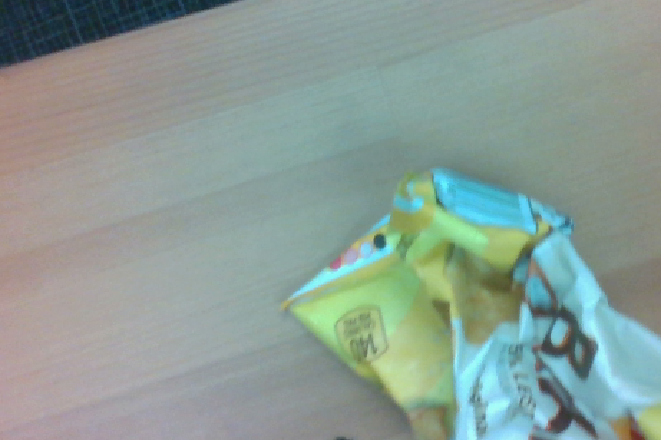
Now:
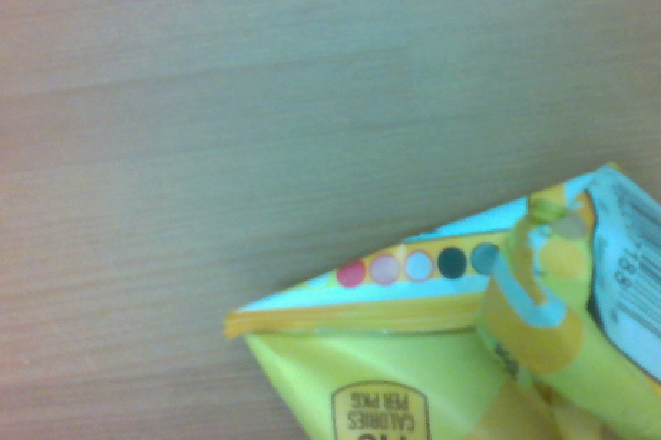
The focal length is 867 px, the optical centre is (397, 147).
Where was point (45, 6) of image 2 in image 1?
[205, 147]
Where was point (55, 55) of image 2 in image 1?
[213, 171]
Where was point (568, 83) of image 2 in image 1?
[482, 141]
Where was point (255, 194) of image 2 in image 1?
[331, 226]
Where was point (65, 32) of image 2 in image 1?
[217, 158]
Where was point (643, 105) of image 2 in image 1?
[521, 145]
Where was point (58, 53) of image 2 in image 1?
[215, 170]
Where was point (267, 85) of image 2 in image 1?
[328, 168]
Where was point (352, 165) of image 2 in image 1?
[380, 202]
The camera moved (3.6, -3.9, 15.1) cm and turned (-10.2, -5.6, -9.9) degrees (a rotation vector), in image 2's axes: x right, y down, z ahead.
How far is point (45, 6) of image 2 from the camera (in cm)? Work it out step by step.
Match in image 1: (205, 147)
Lens distortion: small
Corrected for the turn = (205, 147) rotated by (10.2, 5.6, 9.9) degrees = (306, -33)
Disparity in x = 306 - 45 = 261 px
Pixels from centre = 306 - 397 = -91 px
Depth = (focal length × move right - pixels from centre × move ahead) / disparity = (867 × 3.6 - (-91) × 15.1) / 261 = (3121.2 - (-1374.1)) / 261 = 4495.3 / 261 = 17.2 cm
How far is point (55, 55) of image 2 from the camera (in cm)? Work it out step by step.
Match in image 1: (213, 171)
Lens distortion: small
Corrected for the turn = (213, 171) rotated by (10.2, 5.6, 9.9) degrees = (310, -8)
Disparity in x = 310 - 55 = 255 px
Pixels from centre = 310 - 397 = -87 px
Depth = (focal length × move right - pixels from centre × move ahead) / disparity = (867 × 3.6 - (-87) × 15.1) / 255 = (3121.2 - (-1313.7)) / 255 = 4434.9 / 255 = 17.4 cm
